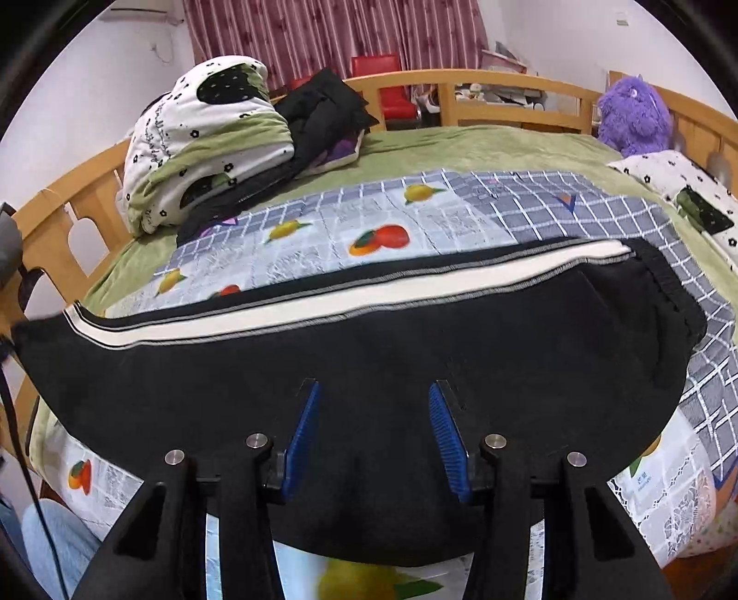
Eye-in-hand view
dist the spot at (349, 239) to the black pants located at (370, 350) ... 0.202 metres.
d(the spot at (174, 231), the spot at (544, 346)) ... 0.895 metres.
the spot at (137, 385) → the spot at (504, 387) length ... 0.392 metres.
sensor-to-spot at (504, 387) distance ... 0.196 metres.
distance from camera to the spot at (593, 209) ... 0.345 metres.
